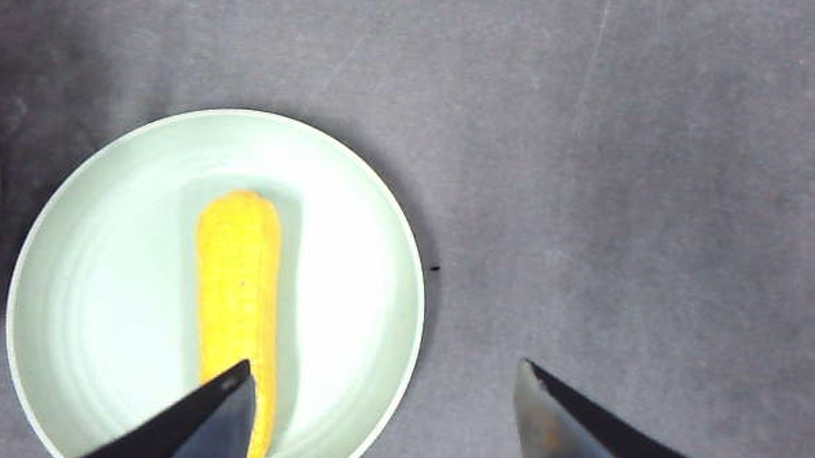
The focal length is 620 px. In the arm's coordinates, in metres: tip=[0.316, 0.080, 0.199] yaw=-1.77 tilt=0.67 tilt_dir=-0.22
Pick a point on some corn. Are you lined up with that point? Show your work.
Corn: at (240, 229)
Spot straight below the gripper: (376, 412)
Offset right in the image ≈ -0.067 m
Offset up in the image ≈ 0.082 m
Image right, in the arm's axes = (cos(yaw), sin(yaw)) = (cos(-1.77), sin(-1.77)) = (-0.198, -0.980)
Image up, in the arm's axes = (-sin(yaw), cos(yaw)) = (0.980, -0.198)
Move = offset right × image right + offset up × image up = -0.067 × (-0.198, -0.980) + 0.082 × (0.980, -0.198) = (0.094, 0.049) m
Goal = tip + move = (0.316, 0.080) + (0.094, 0.049) = (0.410, 0.129) m
Length of the move = √(0.094² + 0.049²) = 0.106 m
Lined up (within 0.02 m)? 0.106 ≥ 0.02, so no
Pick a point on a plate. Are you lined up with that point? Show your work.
Plate: at (103, 333)
Spot straight below the gripper: (376, 412)
Offset right in the image ≈ -0.141 m
Offset up in the image ≈ 0.039 m
Image right, in the arm's axes = (cos(yaw), sin(yaw)) = (cos(-1.77), sin(-1.77)) = (-0.198, -0.980)
Image up, in the arm's axes = (-sin(yaw), cos(yaw)) = (0.980, -0.198)
Move = offset right × image right + offset up × image up = -0.141 × (-0.198, -0.980) + 0.039 × (0.980, -0.198) = (0.066, 0.130) m
Goal = tip + move = (0.316, 0.080) + (0.066, 0.130) = (0.382, 0.210) m
Length of the move = √(0.066² + 0.130²) = 0.146 m
Lined up (within 0.02 m)? 0.146 ≥ 0.02, so no
